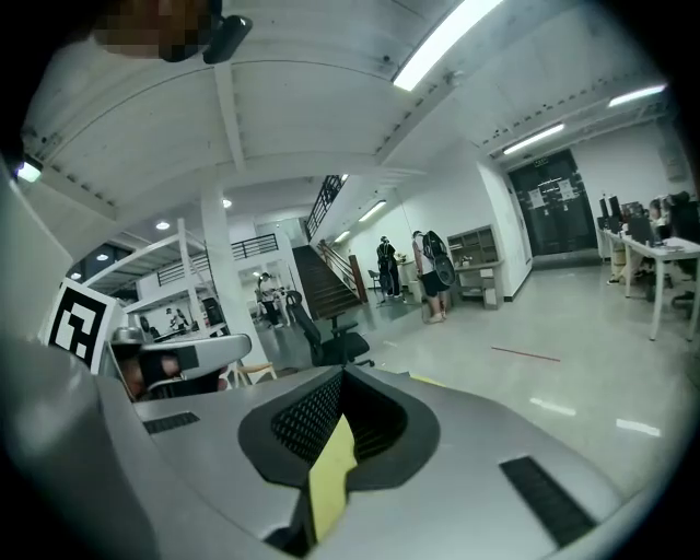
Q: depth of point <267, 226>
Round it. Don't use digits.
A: five hundred fifty-two centimetres
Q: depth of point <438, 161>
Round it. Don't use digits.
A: two hundred thirty-four centimetres
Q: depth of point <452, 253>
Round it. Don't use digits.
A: two hundred sixty-nine centimetres
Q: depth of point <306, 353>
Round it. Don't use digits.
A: two hundred four centimetres
